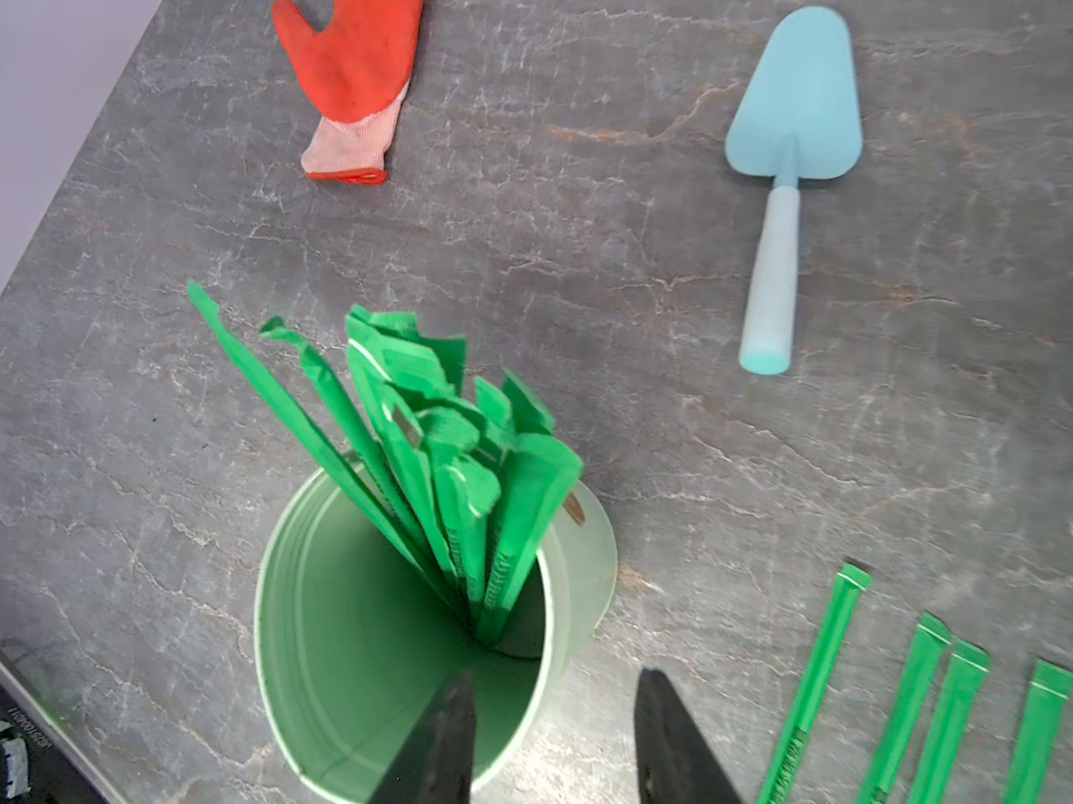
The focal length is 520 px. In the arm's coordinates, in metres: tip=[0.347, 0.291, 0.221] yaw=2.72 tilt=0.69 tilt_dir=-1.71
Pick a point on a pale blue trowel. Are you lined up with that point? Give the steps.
Pale blue trowel: pixel (793, 139)
Spot straight below the gripper: (633, 581)
Error right in the picture ≈ 0.099 m
Error up in the picture ≈ 0.236 m
Picture right, in the arm's axes = (cos(yaw), sin(yaw)) = (cos(2.72), sin(2.72)) = (-0.912, 0.409)
Picture up, in the arm's axes = (-sin(yaw), cos(yaw)) = (-0.409, -0.912)
Move = error right × picture right + error up × picture up = 0.099 × (-0.912, 0.409) + 0.236 × (-0.409, -0.912) = (-0.187, -0.175) m
Goal = tip + move = (0.347, 0.291) + (-0.187, -0.175) = (0.160, 0.116) m
Length of the move = √((-0.187)² + (-0.175)²) = 0.256 m
Lined up (within 0.02 m)? 0.256 ≥ 0.02, so no
